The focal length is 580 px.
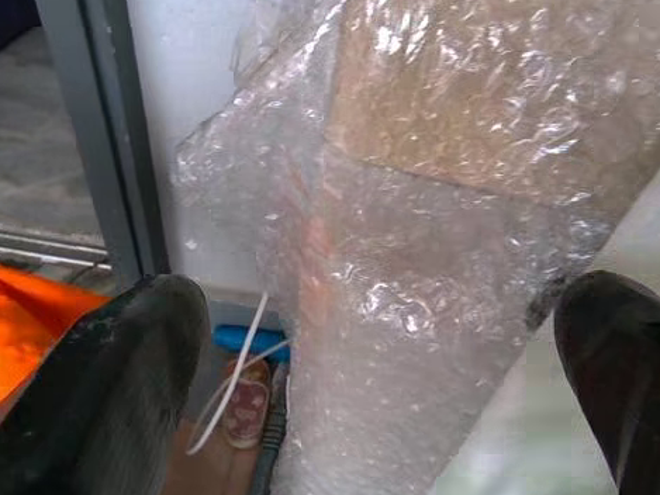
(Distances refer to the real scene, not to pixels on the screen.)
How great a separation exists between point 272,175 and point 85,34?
60.7 centimetres

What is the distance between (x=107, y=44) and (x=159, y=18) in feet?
0.225

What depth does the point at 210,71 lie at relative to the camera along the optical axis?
2.408ft

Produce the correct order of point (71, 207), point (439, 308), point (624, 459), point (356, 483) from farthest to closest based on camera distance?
point (71, 207) > point (356, 483) > point (439, 308) > point (624, 459)

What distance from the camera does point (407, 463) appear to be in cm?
22.0

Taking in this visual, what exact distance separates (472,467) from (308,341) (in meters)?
0.071

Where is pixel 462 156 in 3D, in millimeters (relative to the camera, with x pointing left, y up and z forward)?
(-31, 21, 133)

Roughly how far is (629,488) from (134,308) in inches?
2.96

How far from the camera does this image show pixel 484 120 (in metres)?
0.127

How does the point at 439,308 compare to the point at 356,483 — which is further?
the point at 356,483

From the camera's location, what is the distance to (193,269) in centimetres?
94.4

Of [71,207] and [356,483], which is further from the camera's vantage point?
[71,207]

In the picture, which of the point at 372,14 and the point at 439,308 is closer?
the point at 372,14

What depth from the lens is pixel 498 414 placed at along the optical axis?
15.0 cm

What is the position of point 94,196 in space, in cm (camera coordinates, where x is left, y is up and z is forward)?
(33.4, 7.3, 82.7)

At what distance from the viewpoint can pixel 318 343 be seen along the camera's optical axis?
0.649 ft

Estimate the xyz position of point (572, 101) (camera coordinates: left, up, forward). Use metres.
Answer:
(-0.051, 0.030, 0.119)

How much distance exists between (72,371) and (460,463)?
0.433ft

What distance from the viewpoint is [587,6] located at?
0.108 metres

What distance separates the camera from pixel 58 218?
1.139m

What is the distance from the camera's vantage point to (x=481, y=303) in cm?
15.3

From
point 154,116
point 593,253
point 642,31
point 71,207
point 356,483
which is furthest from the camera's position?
point 71,207

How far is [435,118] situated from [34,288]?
0.311m
